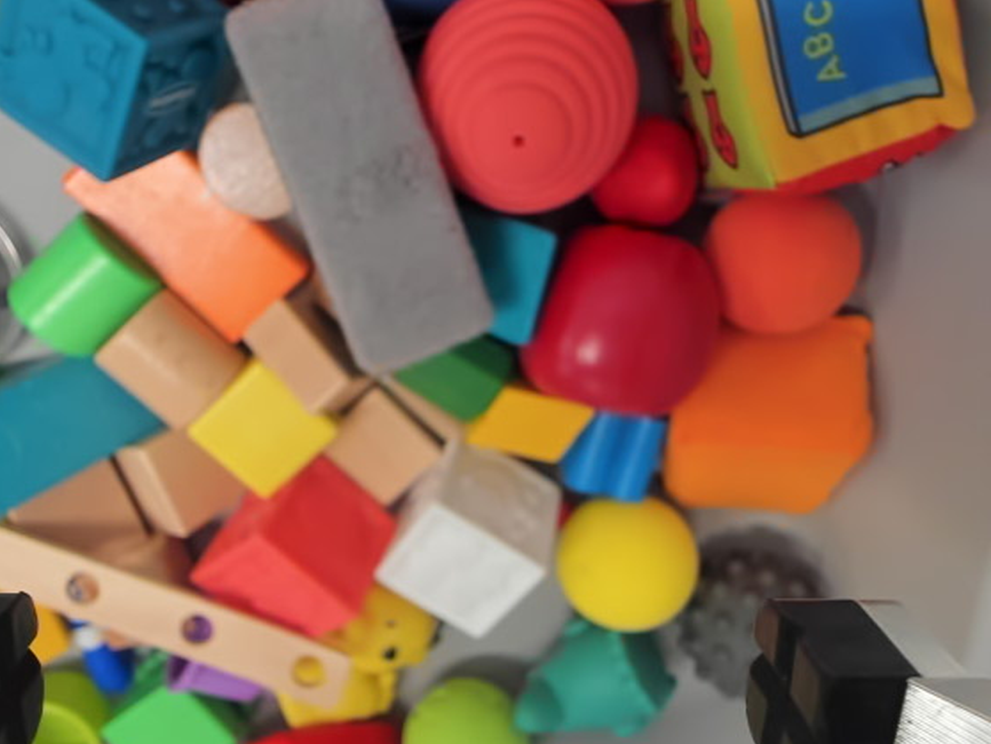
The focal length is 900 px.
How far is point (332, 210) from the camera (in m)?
0.304
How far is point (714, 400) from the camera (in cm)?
36.9
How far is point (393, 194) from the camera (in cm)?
30.4
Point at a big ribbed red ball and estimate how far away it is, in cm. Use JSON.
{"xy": [528, 91], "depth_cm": 29.3}
